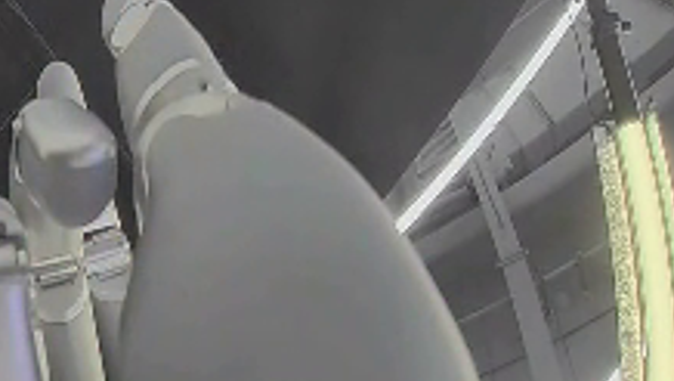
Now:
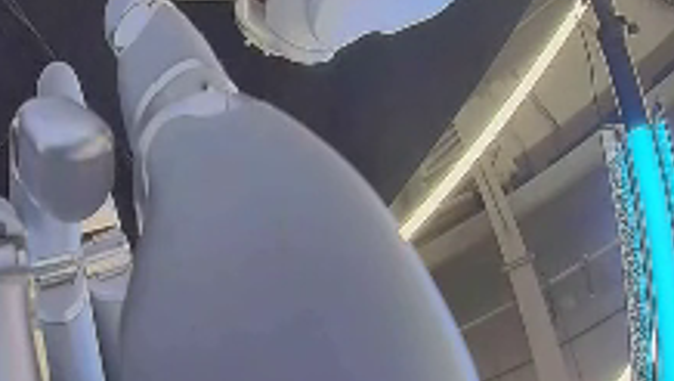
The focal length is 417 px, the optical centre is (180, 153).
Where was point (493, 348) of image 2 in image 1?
[487, 343]
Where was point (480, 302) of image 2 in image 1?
[475, 297]
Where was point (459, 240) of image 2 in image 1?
[454, 235]
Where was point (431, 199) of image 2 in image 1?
[426, 194]
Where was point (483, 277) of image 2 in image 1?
[478, 272]
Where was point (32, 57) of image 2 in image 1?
[27, 48]
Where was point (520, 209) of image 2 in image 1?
[515, 205]
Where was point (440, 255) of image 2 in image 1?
[436, 249]
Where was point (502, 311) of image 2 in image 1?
[496, 307]
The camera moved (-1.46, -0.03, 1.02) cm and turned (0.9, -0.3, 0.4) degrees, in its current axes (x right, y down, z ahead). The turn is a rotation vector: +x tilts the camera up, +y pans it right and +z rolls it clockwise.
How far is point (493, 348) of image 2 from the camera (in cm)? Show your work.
In image 1: (487, 343)
Lens distortion: too large to triangulate
Depth ≈ 224.2 cm
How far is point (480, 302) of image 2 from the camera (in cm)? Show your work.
In image 1: (475, 297)
Lens distortion: too large to triangulate
Depth ≈ 233.9 cm
